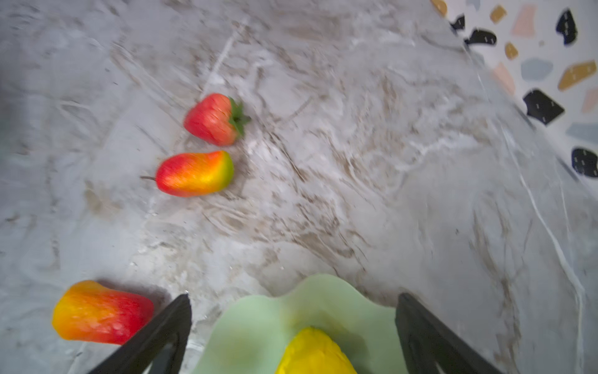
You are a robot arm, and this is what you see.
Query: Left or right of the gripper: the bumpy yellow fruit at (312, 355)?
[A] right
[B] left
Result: [A]
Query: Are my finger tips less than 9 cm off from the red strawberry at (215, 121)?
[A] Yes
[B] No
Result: [B]
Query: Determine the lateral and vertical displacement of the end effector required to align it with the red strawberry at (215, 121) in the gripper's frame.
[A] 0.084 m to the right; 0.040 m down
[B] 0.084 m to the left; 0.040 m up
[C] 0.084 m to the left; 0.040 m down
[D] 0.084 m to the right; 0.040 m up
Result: [B]
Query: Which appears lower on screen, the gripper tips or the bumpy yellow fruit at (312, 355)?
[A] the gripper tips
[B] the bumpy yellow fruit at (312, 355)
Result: [B]
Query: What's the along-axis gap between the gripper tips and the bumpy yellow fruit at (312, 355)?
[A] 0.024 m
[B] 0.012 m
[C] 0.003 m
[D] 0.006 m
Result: [A]
